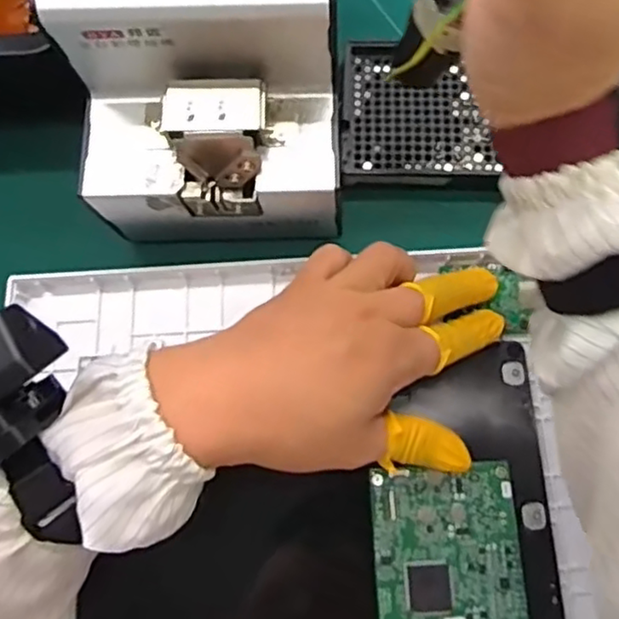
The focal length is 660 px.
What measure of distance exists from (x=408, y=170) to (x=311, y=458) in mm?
183

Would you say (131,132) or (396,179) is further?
(396,179)

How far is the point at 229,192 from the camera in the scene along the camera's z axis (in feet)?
1.049

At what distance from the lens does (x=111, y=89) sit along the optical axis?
33.2cm

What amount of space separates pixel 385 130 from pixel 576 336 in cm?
20.2

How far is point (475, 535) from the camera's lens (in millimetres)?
337

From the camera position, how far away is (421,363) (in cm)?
31.5

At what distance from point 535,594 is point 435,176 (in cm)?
22.4

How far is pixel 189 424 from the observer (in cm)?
26.8

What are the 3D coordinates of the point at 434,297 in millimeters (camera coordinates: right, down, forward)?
(63, -8, 323)

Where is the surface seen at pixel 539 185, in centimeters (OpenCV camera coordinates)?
(8.1, -4.5, 22.2)

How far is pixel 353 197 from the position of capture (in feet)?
1.279

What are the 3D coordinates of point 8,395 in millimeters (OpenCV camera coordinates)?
(-113, 30, 262)

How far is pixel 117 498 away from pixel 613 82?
0.229 m

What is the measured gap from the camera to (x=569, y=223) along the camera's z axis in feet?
0.688

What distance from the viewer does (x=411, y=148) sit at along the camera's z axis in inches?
15.15

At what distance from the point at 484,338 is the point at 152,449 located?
0.171 meters

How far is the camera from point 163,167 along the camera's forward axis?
1.033ft

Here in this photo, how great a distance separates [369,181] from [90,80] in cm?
16.4
